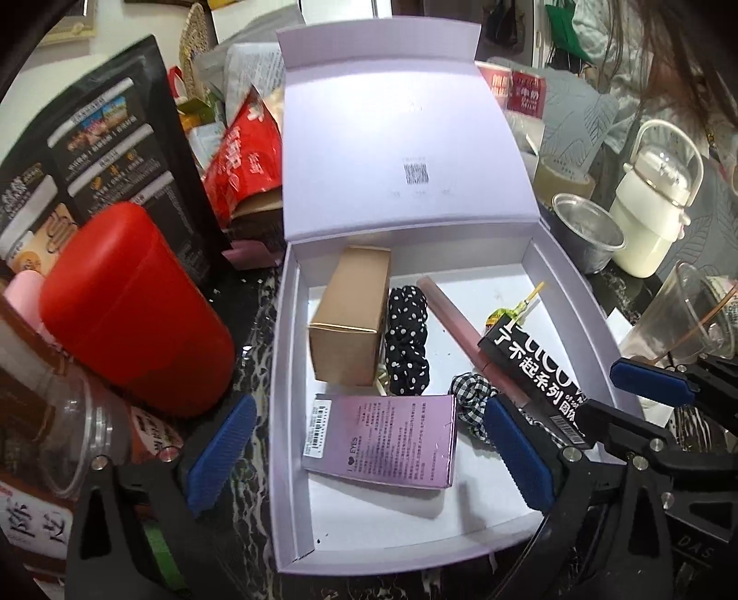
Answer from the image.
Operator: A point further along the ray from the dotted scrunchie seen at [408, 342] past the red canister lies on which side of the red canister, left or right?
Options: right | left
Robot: left
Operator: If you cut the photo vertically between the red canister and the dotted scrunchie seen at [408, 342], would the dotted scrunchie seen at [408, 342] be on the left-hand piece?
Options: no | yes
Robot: no
